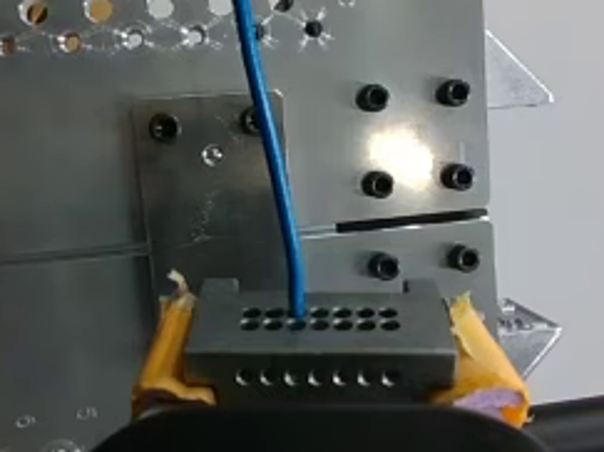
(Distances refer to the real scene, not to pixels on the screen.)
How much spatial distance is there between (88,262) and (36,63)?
2.64 inches

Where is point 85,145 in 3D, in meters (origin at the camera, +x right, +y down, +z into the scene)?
(-0.071, -0.027, 0.248)

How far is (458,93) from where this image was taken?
265 millimetres

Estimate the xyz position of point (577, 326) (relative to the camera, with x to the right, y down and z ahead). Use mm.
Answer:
(122, 44, 331)

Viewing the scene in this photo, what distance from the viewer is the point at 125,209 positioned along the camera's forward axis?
0.252 meters

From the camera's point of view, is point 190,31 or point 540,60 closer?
point 190,31

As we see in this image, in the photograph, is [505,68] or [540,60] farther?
[540,60]

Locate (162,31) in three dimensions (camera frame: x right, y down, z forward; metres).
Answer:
(-0.046, -0.064, 0.247)

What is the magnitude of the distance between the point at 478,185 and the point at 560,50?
0.080 meters

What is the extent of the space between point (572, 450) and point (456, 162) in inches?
5.71

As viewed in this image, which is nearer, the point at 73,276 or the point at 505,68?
the point at 73,276

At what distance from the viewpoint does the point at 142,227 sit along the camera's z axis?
25.4 centimetres

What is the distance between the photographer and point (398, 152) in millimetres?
266

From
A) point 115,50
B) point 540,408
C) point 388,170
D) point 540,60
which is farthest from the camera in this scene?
point 540,408

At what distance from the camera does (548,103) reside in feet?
1.019

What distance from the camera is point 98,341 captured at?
0.841 ft

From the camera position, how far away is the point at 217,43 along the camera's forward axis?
0.250m

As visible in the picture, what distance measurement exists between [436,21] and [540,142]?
0.083m

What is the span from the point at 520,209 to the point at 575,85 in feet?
0.184

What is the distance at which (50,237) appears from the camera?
0.250 m

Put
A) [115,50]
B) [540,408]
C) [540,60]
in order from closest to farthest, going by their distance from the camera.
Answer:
1. [115,50]
2. [540,60]
3. [540,408]

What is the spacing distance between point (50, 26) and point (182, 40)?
0.042m

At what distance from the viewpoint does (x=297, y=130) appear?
0.259 meters
